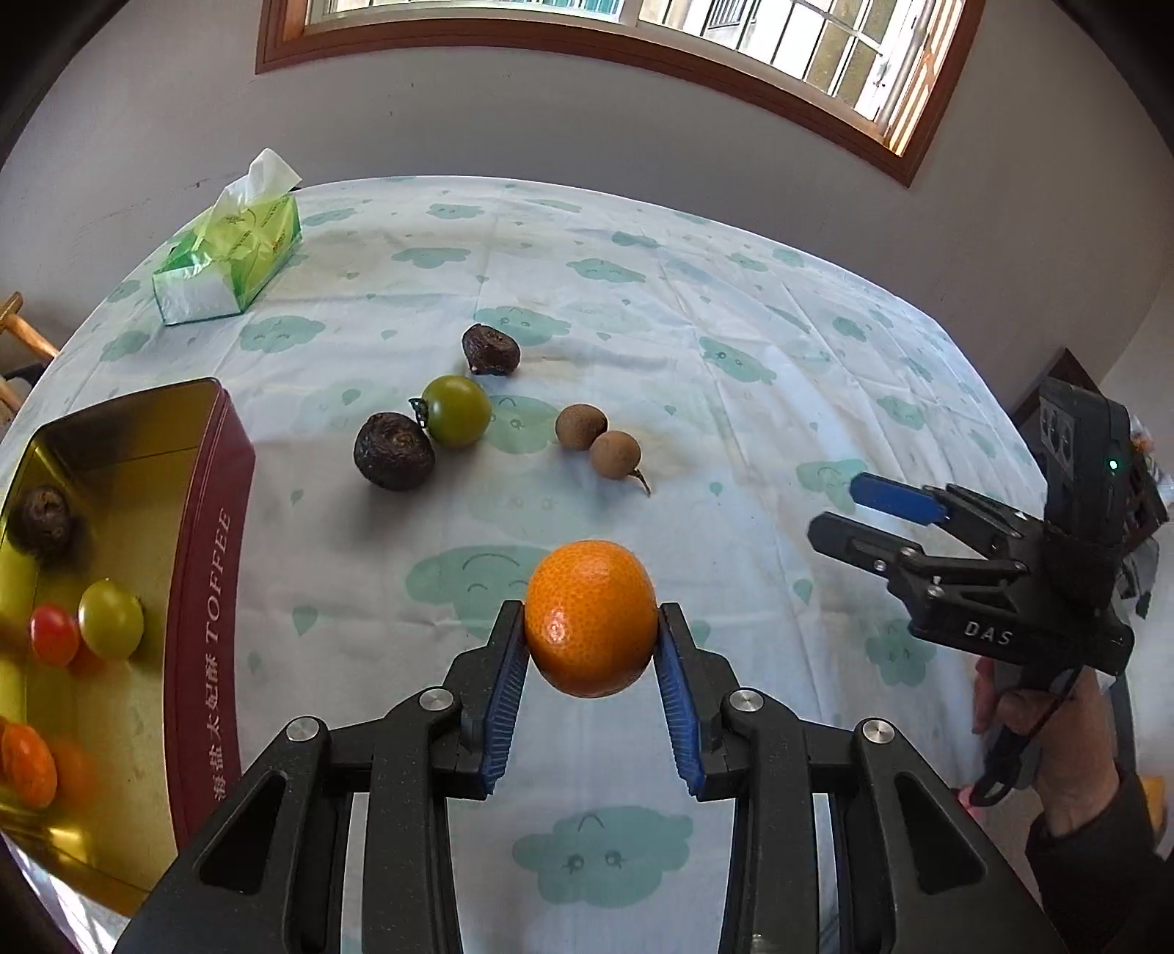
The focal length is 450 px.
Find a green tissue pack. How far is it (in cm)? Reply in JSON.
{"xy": [234, 263], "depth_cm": 22.3}
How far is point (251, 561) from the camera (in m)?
0.161
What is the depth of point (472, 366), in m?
0.256
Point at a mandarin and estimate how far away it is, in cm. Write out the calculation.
Pixel: (588, 597)
Edge pixels: (590, 540), (590, 697)
Apparent span = 697 − 540 = 157 px
Physical span ≈ 3.9 cm
Depth = focal length × physical span / apparent span = 450 × 3.9 / 157 = 11.2 cm
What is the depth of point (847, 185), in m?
0.760
